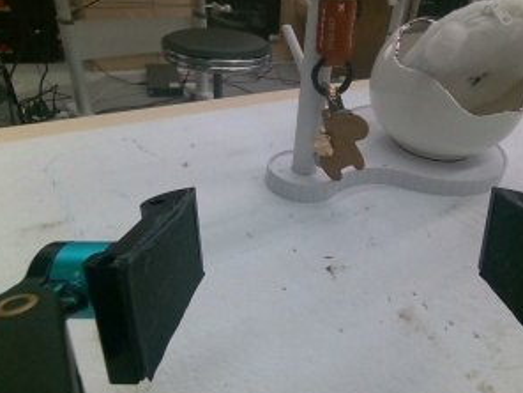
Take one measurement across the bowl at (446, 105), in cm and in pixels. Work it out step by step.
Real size ≈ 12.4 cm
Edges: (377, 59), (504, 136)
Size in the image = √((504 - 377)² + (136 - 59)²) = 149 px
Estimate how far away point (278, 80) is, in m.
2.493
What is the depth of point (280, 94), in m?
0.478
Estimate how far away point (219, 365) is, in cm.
17.6
